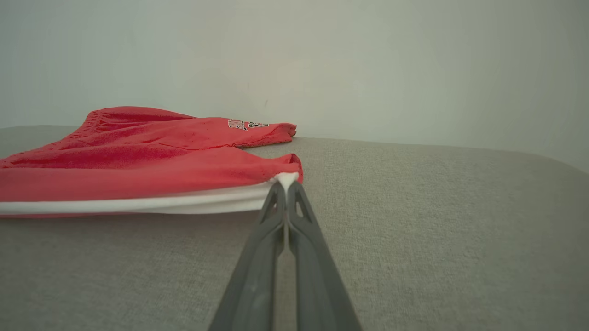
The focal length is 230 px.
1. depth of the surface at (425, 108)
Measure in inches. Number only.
17.3
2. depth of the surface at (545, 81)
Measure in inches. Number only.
14.8
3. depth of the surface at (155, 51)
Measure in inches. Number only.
18.2
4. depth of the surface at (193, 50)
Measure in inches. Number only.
17.7
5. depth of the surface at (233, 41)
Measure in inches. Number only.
17.0
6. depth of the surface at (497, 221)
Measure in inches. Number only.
7.3
